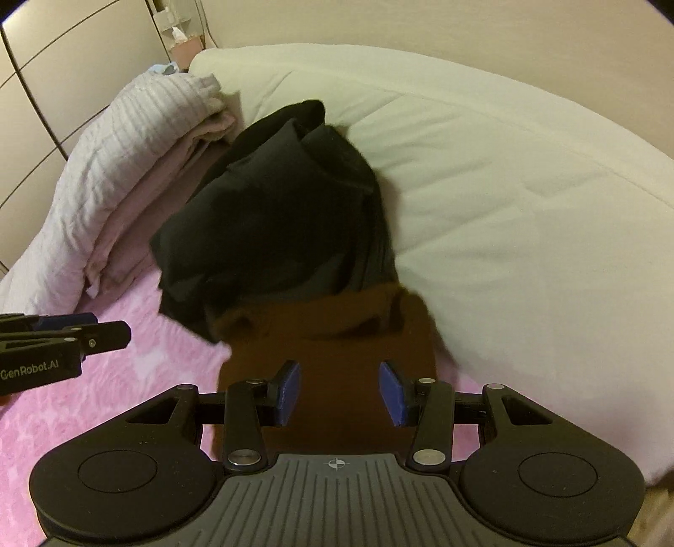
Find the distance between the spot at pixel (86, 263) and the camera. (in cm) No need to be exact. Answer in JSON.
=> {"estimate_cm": 51}
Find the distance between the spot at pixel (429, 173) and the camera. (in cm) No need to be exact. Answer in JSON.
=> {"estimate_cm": 33}
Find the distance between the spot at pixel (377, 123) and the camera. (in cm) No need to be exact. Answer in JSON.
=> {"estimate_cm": 35}
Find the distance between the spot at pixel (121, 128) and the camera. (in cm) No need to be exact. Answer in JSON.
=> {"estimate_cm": 45}
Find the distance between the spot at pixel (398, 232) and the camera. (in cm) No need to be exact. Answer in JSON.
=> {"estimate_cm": 41}
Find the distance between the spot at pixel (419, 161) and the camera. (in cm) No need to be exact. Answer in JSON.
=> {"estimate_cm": 33}
